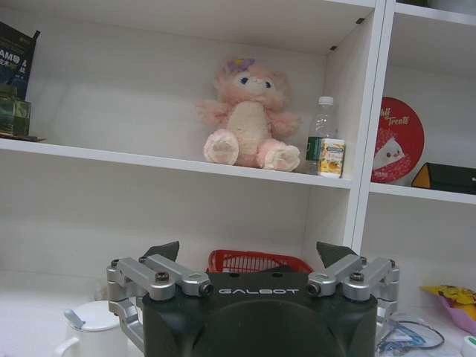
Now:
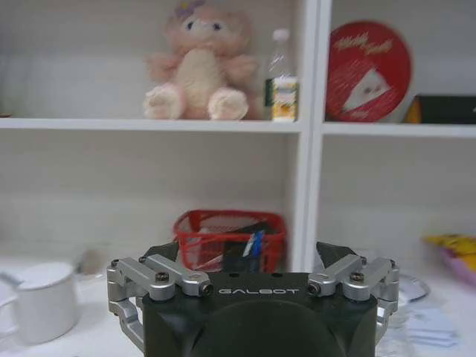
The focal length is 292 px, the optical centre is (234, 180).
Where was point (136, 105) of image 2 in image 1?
[172, 143]
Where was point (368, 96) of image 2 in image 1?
[388, 160]
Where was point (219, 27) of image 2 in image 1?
[269, 85]
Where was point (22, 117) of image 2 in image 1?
[48, 140]
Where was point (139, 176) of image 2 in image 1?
[165, 212]
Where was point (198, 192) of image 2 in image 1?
[222, 232]
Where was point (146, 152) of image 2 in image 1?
[176, 189]
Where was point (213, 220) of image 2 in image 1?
[236, 261]
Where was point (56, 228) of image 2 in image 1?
[63, 260]
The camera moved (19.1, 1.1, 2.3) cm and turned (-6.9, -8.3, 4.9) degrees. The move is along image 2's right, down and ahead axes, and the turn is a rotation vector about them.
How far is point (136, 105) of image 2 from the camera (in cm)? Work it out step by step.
Same point in image 1: (172, 143)
Lens distortion: small
Corrected for the turn = (172, 143) rotated by (6.9, 8.3, -4.9) degrees = (210, 111)
Parallax in x = 210 - 136 = 74 px
Pixels from centre = 210 - 234 = -24 px
Depth = (focal length * move right - pixels from centre * move ahead) / parallax = (292 * 19.1 - (-24) * 2.3) / 74 = (5577.2 - (-55.2)) / 74 = 5632.4 / 74 = 76.1 cm
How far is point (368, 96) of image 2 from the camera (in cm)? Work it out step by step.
Same point in image 1: (388, 160)
Lens distortion: small
Corrected for the turn = (388, 160) rotated by (6.9, 8.3, -4.9) degrees = (447, 104)
Parallax in x = 447 - 368 = 79 px
Pixels from centre = 447 - 234 = 213 px
Depth = (focal length * move right - pixels from centre * move ahead) / parallax = (292 * 19.1 - 213 * 2.3) / 79 = (5577.2 - 489.9) / 79 = 5087.3 / 79 = 64.4 cm
